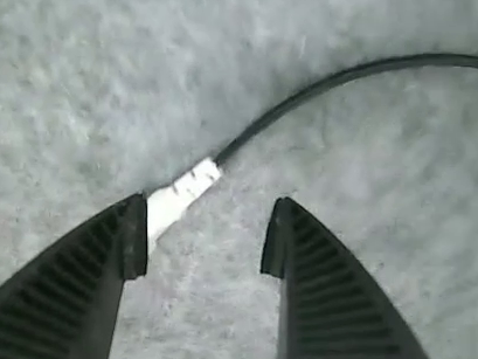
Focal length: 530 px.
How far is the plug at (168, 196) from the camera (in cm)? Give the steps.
Actual size ~ 1.1 cm
Opposite edges: (159, 188), (184, 211)
Apparent size = sqrt((184 - 159)**2 + (211 - 188)**2) = 34 px
Depth = focal length * actual size / apparent size = 530 * 1.1 / 34 = 17.1 cm
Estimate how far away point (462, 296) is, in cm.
18.8
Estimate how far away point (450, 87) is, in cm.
15.9
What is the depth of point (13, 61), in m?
0.156
